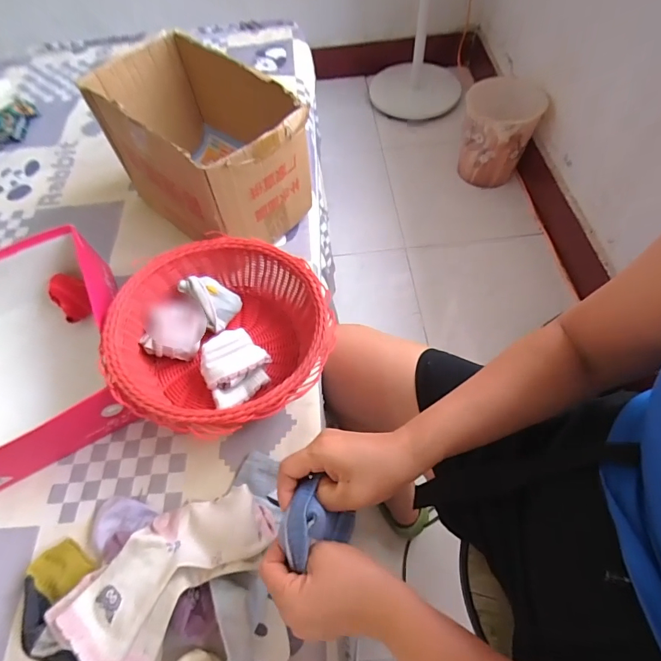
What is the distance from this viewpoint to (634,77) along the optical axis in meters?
0.778

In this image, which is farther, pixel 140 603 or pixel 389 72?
pixel 389 72

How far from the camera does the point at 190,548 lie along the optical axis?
0.437m

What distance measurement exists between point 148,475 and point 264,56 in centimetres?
98.3

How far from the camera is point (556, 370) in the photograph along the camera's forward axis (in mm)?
361

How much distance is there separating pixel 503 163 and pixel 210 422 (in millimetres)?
1226

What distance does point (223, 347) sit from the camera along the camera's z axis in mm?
542

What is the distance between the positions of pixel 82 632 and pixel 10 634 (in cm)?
13.8

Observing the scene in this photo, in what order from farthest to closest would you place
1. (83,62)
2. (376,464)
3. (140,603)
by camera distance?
(83,62) → (140,603) → (376,464)

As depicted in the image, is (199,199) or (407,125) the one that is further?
(407,125)

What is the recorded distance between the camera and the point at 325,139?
1569 millimetres

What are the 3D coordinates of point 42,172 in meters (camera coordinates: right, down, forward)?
(-0.594, -0.326, 0.839)

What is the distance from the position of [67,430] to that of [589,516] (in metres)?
0.577

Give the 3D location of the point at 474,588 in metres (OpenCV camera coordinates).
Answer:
(0.167, 0.299, 0.473)

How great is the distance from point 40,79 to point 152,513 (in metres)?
1.127

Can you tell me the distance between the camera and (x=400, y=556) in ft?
2.760

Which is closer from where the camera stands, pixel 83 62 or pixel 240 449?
pixel 240 449

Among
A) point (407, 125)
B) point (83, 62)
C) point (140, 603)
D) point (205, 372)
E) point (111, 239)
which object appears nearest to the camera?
point (140, 603)

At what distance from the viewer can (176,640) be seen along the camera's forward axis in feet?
1.392

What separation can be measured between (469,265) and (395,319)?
1.137 ft

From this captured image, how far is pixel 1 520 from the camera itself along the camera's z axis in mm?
510

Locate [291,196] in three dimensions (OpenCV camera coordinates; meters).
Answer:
(-0.062, -0.213, 0.647)

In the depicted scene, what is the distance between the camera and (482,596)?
46.7 cm
